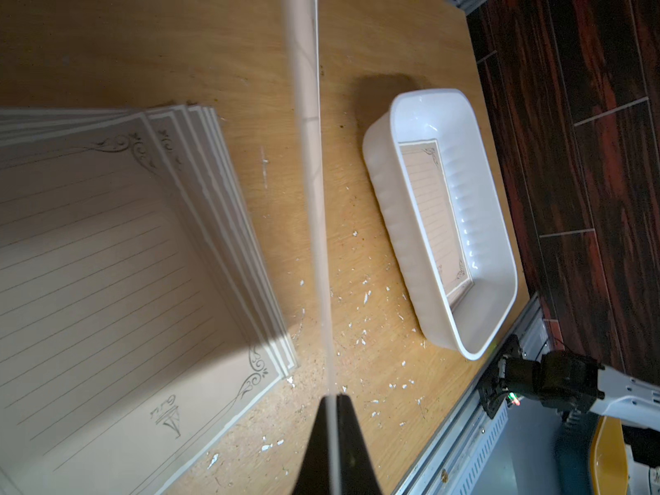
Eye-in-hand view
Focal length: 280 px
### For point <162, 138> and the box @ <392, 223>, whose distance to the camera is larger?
That would be the box @ <392, 223>.

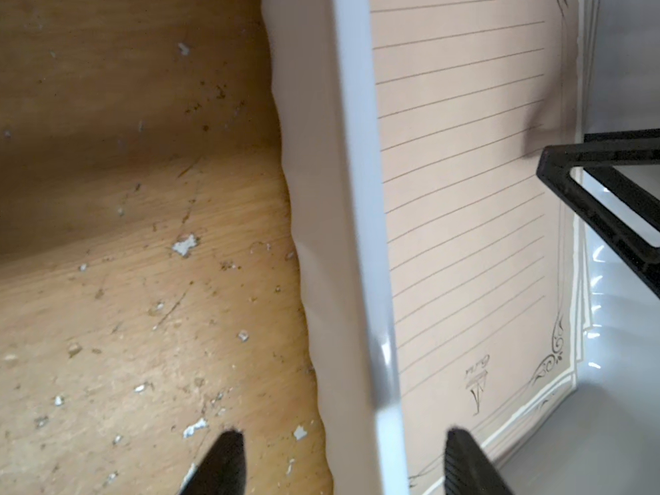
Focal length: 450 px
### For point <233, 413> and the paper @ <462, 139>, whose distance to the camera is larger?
That would be the paper @ <462, 139>.

